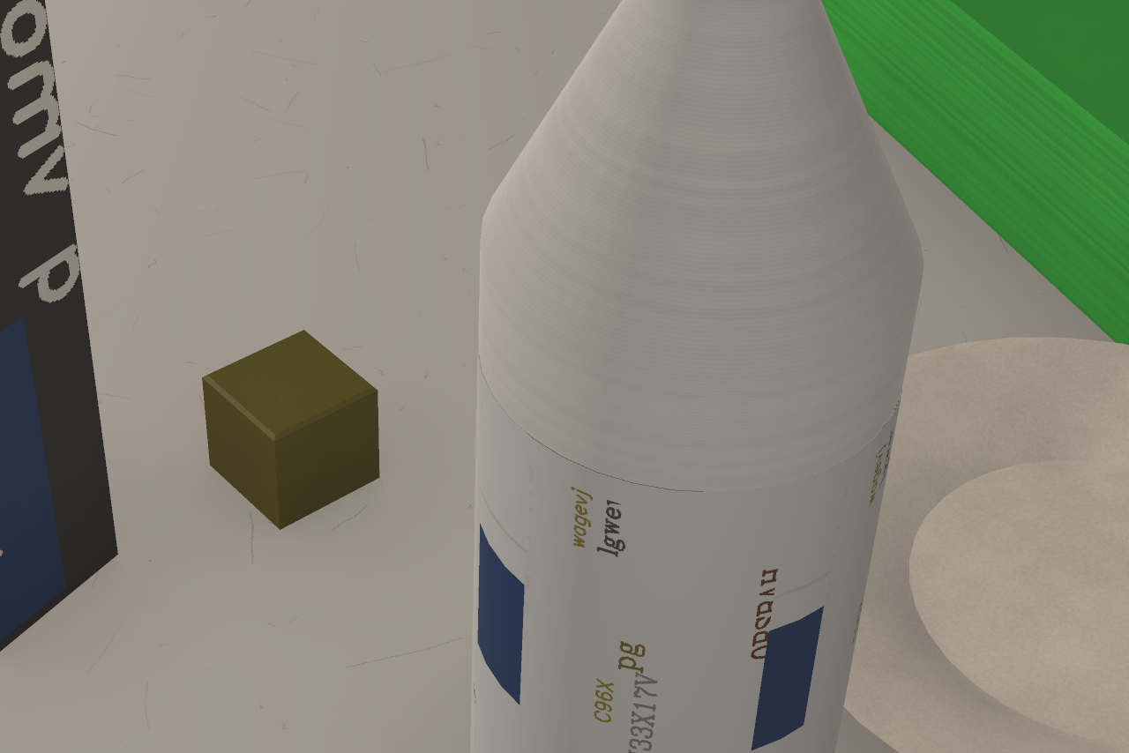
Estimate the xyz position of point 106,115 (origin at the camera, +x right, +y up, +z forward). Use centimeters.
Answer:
(-13.3, 7.6, 60.2)

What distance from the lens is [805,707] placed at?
13.48 inches

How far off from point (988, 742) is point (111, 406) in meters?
0.22

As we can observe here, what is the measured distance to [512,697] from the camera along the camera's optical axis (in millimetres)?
347

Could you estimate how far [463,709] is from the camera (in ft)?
1.42

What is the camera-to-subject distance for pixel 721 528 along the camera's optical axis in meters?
0.31

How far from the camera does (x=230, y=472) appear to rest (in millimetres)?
478

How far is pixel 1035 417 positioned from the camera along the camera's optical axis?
1.635 ft

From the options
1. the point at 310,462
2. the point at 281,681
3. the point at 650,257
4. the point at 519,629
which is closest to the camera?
the point at 650,257

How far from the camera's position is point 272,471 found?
460 millimetres

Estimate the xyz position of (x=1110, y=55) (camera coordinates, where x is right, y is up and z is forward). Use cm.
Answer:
(17.0, 10.0, 64.6)

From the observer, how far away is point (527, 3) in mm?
663

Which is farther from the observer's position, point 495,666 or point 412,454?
point 412,454

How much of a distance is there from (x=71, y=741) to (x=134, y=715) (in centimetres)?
1.4

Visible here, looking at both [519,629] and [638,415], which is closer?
[638,415]

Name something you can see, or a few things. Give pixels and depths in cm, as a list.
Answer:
- cube (292, 428): 45.5 cm

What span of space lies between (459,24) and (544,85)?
0.144ft

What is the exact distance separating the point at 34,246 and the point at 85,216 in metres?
0.17
